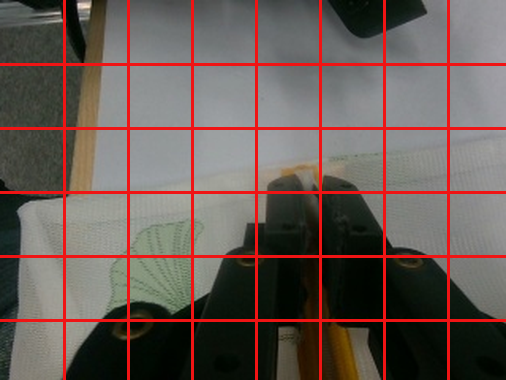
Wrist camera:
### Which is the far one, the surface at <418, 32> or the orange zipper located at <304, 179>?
The surface at <418, 32>.

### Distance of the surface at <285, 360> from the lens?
Roughly 8.8cm.

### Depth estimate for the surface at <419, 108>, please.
Roughly 13.1cm.

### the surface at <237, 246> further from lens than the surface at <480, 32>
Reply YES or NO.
NO.

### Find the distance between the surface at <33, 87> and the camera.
Roughly 100.8cm.

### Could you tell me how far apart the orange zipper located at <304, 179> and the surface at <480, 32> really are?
Roughly 11.0cm.

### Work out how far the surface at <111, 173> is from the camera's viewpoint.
Roughly 13.0cm.

